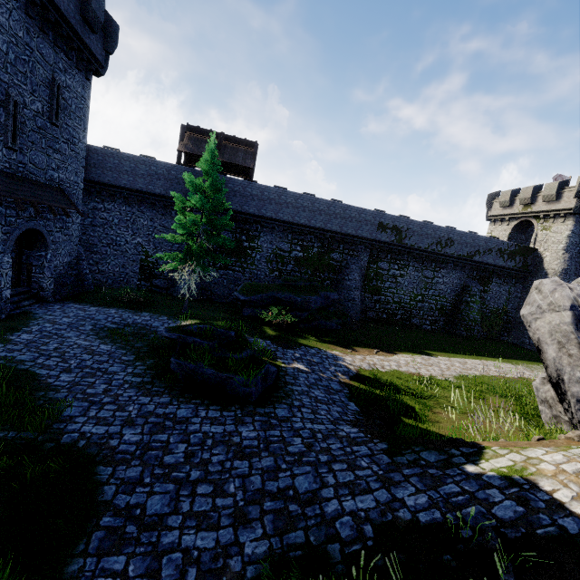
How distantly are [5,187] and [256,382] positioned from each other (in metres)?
13.3

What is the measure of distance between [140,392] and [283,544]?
617 cm

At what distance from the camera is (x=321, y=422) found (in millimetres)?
8383

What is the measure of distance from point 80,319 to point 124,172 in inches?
532

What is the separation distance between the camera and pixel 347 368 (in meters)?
14.4

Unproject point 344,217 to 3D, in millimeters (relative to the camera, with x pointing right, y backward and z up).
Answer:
(4960, -26234, 6600)

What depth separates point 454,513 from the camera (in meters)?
4.88

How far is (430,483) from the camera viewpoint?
556 centimetres

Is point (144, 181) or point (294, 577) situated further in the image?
point (144, 181)

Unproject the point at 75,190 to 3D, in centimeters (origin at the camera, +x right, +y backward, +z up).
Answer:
(-1326, -1794, 614)

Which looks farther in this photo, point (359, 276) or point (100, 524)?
point (359, 276)

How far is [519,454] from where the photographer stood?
5953 mm

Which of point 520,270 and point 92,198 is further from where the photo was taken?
point 520,270

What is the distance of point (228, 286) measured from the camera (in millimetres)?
25906

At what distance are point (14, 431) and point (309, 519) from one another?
6.72 m

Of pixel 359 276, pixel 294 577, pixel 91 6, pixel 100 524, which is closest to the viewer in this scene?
pixel 294 577

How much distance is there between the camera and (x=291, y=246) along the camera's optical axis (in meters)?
26.3

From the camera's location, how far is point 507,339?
32.4 meters

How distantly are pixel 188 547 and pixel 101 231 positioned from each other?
24.6 metres

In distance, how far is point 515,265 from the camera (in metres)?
30.4

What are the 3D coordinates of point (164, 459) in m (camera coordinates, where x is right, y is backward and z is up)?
(-2.79, -6.45, -3.76)

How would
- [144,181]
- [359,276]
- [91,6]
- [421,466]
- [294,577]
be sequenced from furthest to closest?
1. [359,276]
2. [144,181]
3. [91,6]
4. [421,466]
5. [294,577]

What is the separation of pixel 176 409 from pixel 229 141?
23.9 m
